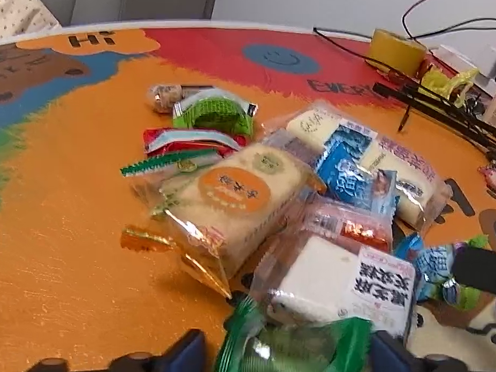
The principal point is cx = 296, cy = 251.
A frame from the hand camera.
position of the green packet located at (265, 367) wrt camera, x right, y down, z forward, units cm?

[-0.9, 4.5, 14.1]

Where would the orange label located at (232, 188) be in the camera's coordinate system (x right, y down, z forward)? Give x, y, z in cm.

[-2.5, -2.4, 17.5]

